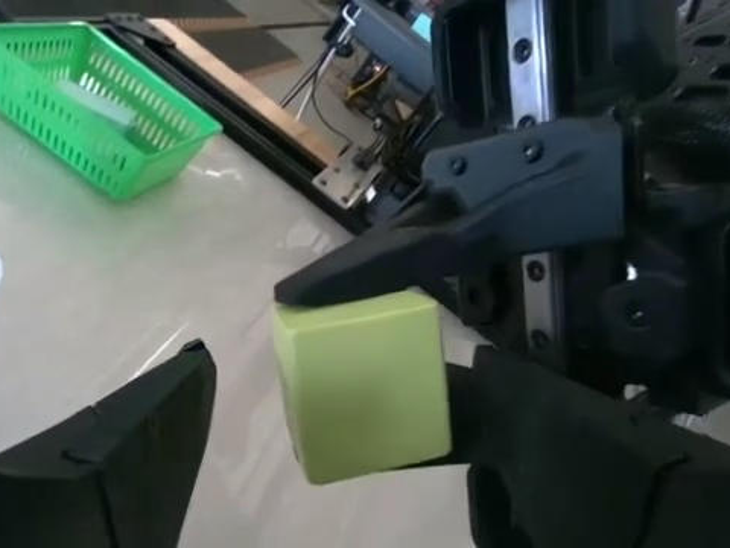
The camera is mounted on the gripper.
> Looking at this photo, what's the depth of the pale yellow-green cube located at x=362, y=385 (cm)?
Depth: 9.7 cm.
